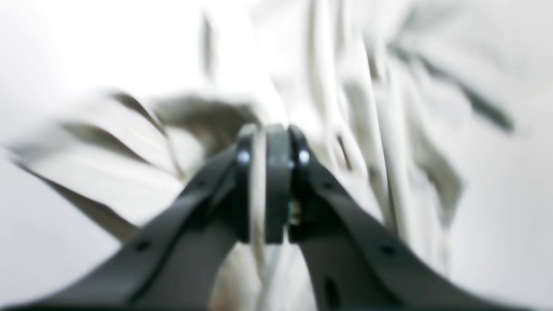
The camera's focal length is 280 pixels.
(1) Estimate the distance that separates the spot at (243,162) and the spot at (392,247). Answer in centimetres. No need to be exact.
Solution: 5 cm.
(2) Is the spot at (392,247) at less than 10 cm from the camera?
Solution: Yes.
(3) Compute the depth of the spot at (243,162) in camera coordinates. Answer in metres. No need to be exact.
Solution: 0.10 m.
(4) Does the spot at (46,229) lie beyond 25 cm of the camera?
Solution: No.
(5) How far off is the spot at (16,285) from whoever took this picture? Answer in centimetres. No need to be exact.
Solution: 15 cm.
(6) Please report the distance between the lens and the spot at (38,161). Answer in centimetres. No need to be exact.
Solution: 16 cm.
